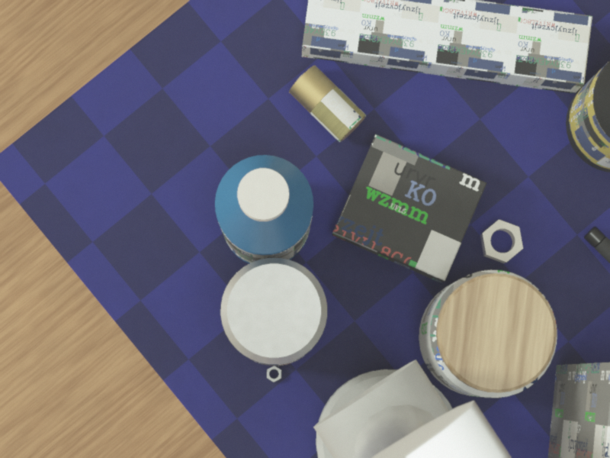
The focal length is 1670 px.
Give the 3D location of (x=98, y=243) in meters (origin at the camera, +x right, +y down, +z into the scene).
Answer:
(-0.143, 0.010, 1.156)

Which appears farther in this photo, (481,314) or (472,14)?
(472,14)

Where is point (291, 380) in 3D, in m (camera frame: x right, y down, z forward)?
(-0.009, 0.104, 1.149)

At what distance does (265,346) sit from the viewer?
102.9cm

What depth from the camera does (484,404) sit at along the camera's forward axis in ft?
3.77

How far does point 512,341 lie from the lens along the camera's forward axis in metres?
1.04

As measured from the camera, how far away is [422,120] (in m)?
1.17

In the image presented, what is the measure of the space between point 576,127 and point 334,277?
19.4 cm

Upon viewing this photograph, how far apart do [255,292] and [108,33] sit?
3.078 feet

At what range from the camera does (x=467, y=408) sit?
0.46 metres

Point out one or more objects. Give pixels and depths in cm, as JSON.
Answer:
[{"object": "box", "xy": [409, 208], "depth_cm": 113.2}, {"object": "battery", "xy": [327, 103], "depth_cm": 114.1}]

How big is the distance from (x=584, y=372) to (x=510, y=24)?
0.815ft

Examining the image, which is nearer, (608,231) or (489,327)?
(489,327)

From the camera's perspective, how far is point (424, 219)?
1.13 m

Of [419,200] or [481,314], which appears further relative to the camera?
[419,200]

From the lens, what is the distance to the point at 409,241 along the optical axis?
3.707 ft

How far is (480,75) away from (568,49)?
62 millimetres

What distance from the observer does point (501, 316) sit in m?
1.04
